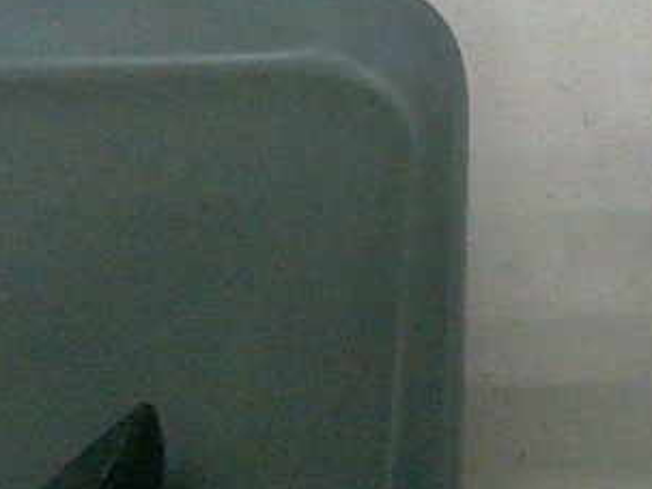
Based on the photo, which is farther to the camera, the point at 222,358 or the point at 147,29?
the point at 147,29

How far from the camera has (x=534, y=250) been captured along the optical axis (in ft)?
0.415

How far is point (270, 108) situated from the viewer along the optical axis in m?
0.146

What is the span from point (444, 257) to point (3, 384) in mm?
62

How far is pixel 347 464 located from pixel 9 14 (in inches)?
4.19

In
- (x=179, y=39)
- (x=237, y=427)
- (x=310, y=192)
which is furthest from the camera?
(x=179, y=39)

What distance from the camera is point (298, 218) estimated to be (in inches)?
5.16

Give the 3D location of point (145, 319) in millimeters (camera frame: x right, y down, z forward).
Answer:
(-25, 11, 125)

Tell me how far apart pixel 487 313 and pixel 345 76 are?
51 millimetres

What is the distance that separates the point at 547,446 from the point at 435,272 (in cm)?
2.8

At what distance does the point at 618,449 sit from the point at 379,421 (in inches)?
1.19

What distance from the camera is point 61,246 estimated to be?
0.451 feet

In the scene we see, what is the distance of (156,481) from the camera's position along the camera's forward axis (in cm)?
9.7

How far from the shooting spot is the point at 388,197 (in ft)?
0.428

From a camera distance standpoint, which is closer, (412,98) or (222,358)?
(222,358)

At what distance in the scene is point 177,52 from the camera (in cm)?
15.6

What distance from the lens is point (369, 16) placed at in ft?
0.479

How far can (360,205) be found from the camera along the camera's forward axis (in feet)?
0.427

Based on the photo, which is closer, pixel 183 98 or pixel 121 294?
pixel 121 294

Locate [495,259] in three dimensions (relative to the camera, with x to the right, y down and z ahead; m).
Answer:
(0.025, 0.002, 0.126)

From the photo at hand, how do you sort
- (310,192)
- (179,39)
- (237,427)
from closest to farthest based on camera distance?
(237,427), (310,192), (179,39)

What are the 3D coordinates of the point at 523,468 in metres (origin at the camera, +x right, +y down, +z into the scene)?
(0.025, 0.028, 0.106)
